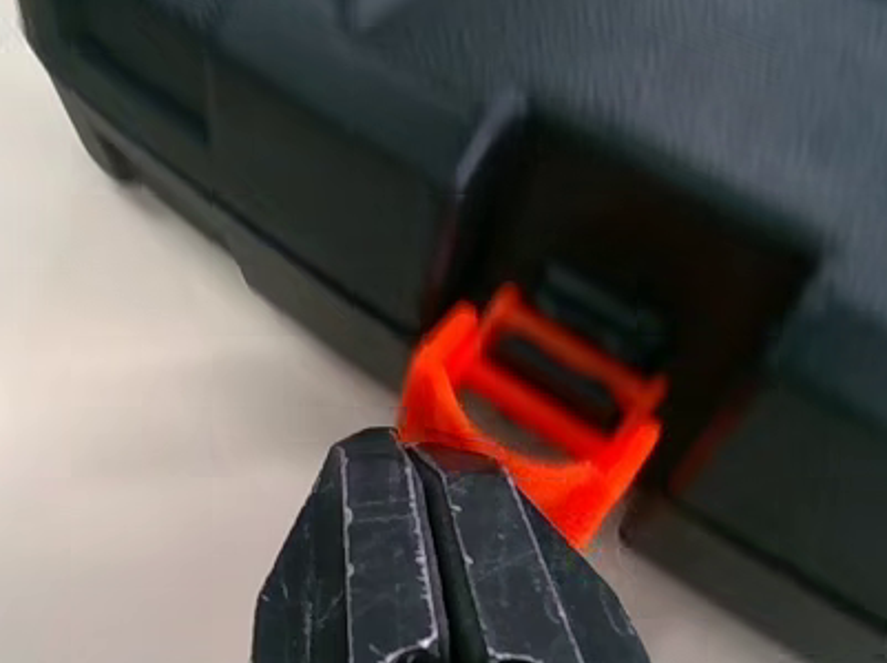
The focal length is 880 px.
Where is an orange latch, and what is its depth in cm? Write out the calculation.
Position in the image: (531, 398)
Edges: (422, 340), (638, 474)
Apparent size = sqrt((638 - 422)^2 + (474 - 340)^2) = 254 px
True size ≈ 2.9 cm
Depth = focal length * true size / apparent size = 880 * 2.9 / 254 = 10.0 cm
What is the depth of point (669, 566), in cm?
12.2
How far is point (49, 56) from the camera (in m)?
0.14
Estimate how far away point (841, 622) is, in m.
0.10
